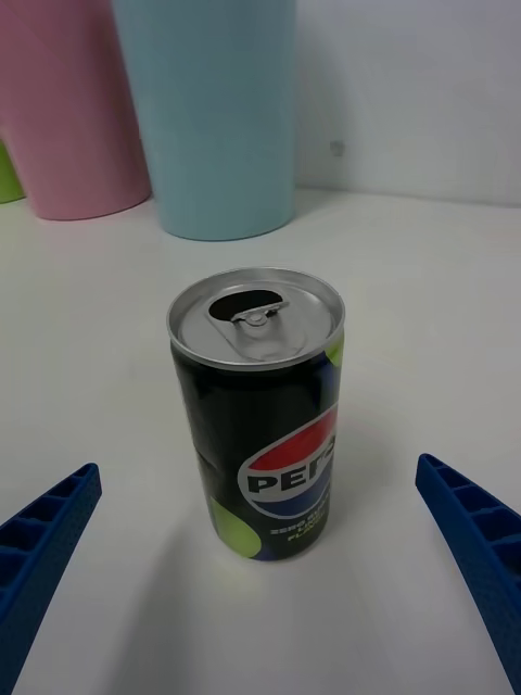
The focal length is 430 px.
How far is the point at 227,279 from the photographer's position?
14.4cm

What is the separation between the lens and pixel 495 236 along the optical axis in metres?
0.396

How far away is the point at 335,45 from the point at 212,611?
0.510m

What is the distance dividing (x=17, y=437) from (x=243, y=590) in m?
0.148

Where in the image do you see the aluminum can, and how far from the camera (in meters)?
(259, 418), 0.117 meters

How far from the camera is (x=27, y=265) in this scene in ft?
1.310

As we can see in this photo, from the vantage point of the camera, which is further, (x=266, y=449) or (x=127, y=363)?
(x=127, y=363)

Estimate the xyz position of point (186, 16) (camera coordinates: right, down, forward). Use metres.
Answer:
(-0.051, -0.245, 0.309)

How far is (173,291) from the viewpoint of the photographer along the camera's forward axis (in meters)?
0.344

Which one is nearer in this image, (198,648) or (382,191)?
(198,648)

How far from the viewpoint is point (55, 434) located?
228 mm

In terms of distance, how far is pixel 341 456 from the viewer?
0.206m

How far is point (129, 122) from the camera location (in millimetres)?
469

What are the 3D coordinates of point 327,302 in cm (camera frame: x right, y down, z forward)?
(2.1, -1.5, 12.9)

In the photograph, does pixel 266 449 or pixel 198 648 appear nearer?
pixel 266 449

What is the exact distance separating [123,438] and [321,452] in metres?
0.125

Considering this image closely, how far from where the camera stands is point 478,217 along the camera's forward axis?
432 millimetres

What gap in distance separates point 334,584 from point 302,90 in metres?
0.494
